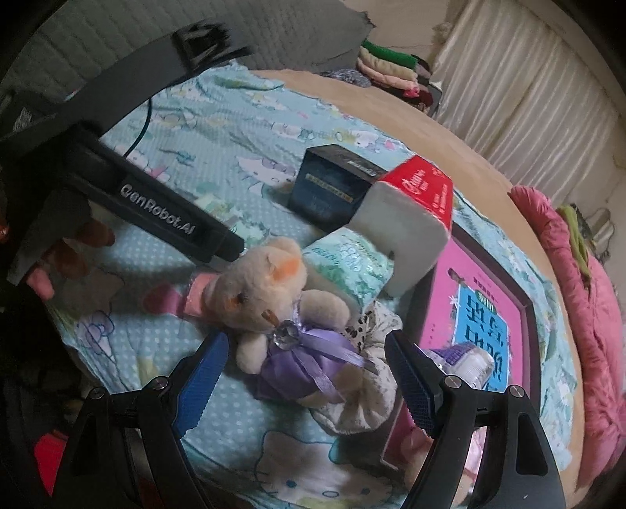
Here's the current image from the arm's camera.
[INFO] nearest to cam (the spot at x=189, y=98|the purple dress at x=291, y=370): purple dress at x=291, y=370
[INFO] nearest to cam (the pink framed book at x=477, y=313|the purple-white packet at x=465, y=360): purple-white packet
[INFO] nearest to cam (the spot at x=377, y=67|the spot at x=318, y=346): spot at x=318, y=346
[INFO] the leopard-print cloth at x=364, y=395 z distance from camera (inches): 4.9
